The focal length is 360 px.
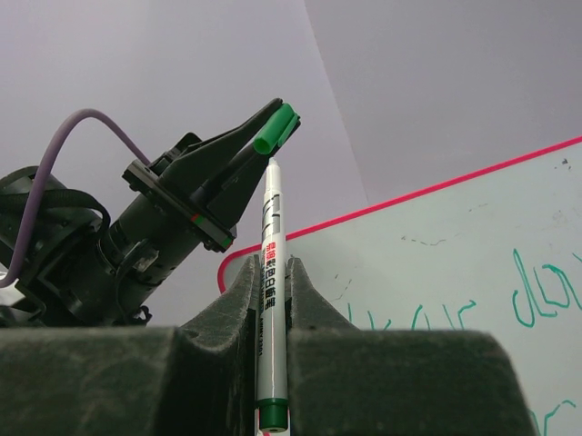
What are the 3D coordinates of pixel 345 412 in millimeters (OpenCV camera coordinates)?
(4, 16, 30)

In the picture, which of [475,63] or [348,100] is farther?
[348,100]

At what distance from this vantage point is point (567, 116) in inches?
19.14

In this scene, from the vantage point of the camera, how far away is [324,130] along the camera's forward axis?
87.5 centimetres

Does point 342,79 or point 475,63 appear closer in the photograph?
point 475,63

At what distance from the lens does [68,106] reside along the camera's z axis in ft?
2.077

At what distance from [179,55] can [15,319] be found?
1.990 feet

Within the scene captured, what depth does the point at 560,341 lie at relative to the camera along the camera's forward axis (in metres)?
0.326

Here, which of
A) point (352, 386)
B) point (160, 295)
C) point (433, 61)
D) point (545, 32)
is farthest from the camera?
point (160, 295)

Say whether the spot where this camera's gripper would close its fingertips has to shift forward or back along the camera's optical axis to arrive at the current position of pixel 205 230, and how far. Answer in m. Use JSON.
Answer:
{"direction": "forward", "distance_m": 0.077}

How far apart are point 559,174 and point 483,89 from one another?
0.276 meters

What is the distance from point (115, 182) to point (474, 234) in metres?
0.613

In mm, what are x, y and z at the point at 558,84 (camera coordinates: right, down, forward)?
(360, -186, 479)

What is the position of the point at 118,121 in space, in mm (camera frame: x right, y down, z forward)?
(-332, -188, 669)

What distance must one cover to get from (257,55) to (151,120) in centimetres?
27.5

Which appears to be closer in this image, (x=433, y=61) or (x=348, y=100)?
(x=433, y=61)

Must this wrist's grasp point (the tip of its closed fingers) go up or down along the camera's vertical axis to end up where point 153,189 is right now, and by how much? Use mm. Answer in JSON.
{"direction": "up", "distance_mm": 38}

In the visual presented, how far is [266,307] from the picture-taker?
115mm

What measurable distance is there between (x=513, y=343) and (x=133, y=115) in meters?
0.697

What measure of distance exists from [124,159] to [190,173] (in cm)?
53.6

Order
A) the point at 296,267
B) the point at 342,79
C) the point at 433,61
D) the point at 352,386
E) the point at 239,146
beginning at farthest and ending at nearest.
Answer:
the point at 342,79
the point at 433,61
the point at 239,146
the point at 296,267
the point at 352,386

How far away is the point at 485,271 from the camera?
1.106 ft

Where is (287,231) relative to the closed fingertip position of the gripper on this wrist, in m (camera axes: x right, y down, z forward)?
(-0.009, 0.005, 0.697)

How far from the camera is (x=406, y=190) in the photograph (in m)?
0.816

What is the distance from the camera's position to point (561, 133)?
502 mm

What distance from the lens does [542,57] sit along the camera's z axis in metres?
0.481

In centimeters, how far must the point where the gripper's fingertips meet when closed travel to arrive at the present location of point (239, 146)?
9.3
